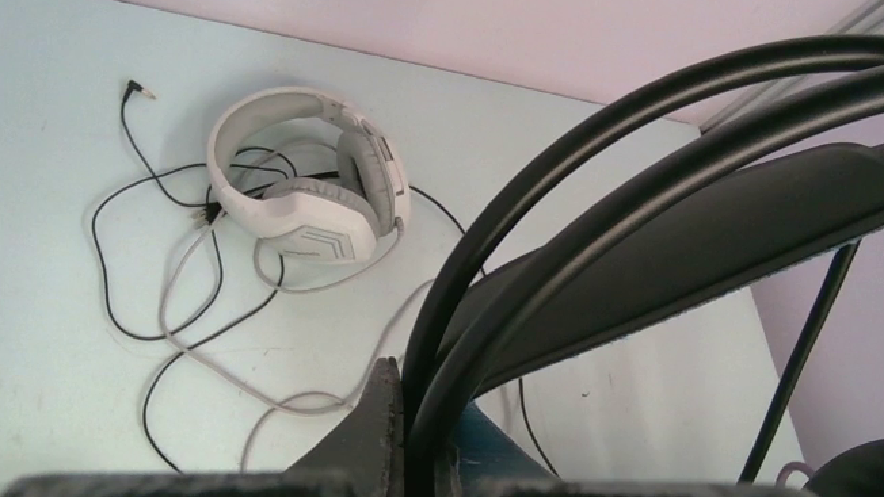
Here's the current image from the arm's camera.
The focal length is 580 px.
Estimate the slim headphones at 320,221's real width, not how big it looks in the image.
Options: 14 cm | 20 cm
20 cm
